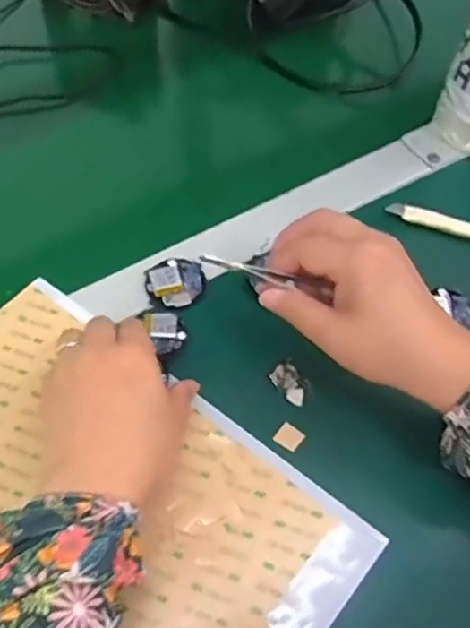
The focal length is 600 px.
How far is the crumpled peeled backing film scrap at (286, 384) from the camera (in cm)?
40.3
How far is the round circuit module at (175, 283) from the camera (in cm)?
43.6
